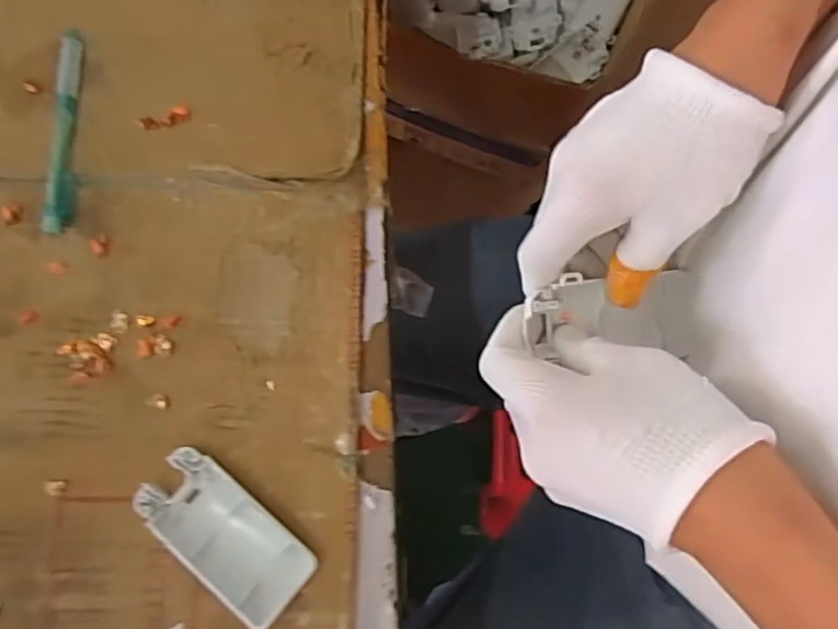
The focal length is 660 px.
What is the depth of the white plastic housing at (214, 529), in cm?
34.8
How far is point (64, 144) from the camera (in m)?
0.397
